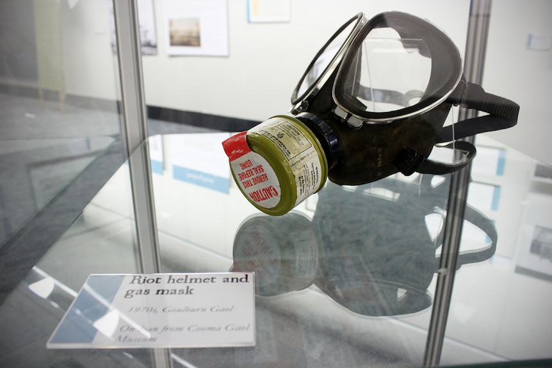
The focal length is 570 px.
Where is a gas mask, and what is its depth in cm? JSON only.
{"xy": [366, 114], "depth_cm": 53.1}
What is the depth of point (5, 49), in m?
0.56
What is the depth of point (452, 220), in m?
0.61
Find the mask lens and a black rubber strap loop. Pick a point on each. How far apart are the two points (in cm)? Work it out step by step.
Mask lens: at (396, 70), depth ≈ 57.7 cm
Black rubber strap loop: at (431, 166), depth ≈ 58.8 cm
Difference across the image ≈ 10.4 cm
Depth difference = 58.8 − 57.7 = 1.1 cm
Total distance = √(difference across the image² + depth difference²) = √(10.4² + 1.1²) = 10.5 cm
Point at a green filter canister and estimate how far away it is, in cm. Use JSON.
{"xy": [276, 164], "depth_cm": 50.1}
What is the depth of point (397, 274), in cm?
51.2
